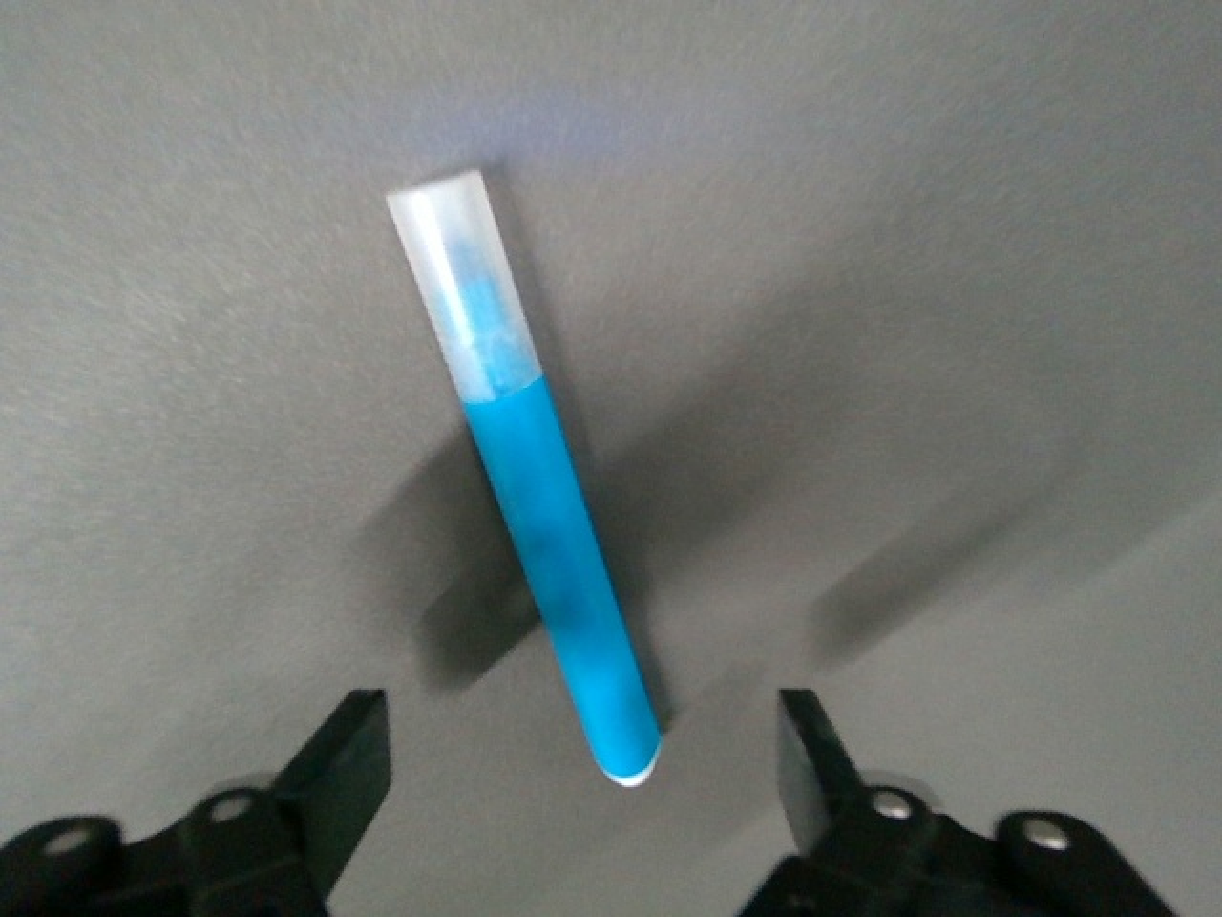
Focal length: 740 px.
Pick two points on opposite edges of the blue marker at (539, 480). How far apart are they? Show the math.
True span ≈ 1.5 cm
Opposite edges: (497, 495), (573, 470)
Span in the image = √((573 - 497)² + (495 - 470)²) = 80 px
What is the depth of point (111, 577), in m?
0.15
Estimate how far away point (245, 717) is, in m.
0.16
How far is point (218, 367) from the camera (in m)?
0.13
